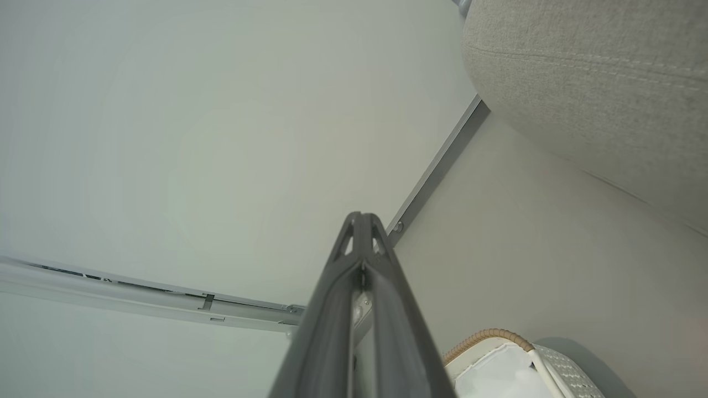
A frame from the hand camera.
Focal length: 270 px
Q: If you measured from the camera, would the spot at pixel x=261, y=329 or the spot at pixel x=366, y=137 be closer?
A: The spot at pixel x=366, y=137.
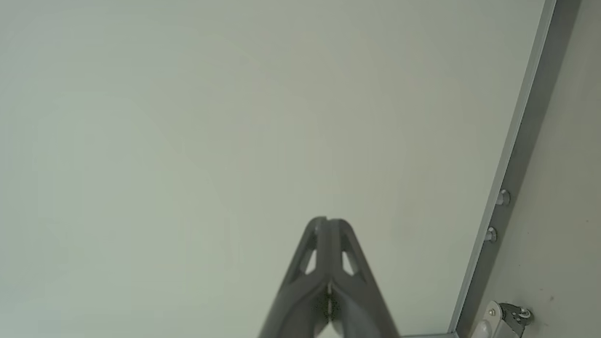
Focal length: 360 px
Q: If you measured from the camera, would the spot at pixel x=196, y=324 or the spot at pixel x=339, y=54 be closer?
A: The spot at pixel x=339, y=54.
